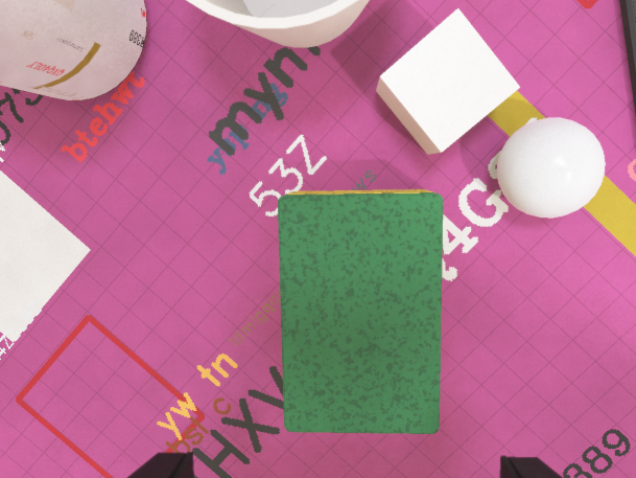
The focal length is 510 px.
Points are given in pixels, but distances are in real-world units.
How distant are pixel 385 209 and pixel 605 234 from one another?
11.5 centimetres

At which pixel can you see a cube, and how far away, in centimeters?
[445, 84], 20.2 centimeters

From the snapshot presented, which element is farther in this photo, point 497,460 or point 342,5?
point 497,460

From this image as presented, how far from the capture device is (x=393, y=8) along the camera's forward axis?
23.6cm

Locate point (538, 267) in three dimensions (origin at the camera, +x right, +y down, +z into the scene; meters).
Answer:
(0.108, 0.014, 0.248)

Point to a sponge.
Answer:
(361, 310)

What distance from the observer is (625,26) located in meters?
0.228

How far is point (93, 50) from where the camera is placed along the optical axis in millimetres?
206

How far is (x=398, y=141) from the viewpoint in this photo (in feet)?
0.802

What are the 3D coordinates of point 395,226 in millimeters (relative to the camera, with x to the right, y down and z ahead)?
(32, -5, 213)

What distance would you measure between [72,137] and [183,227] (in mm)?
70

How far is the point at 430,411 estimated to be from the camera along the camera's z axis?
0.223m

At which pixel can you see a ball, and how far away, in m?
[550,167], 0.201 m

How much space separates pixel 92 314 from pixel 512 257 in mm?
215

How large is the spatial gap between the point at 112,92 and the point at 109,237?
0.072 meters

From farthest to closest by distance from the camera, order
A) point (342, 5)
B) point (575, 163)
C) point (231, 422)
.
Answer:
1. point (231, 422)
2. point (575, 163)
3. point (342, 5)

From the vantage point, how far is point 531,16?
0.233 metres

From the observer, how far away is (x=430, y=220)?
21.1cm

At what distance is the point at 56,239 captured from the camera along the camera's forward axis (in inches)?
10.35

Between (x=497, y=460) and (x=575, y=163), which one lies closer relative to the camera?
(x=575, y=163)
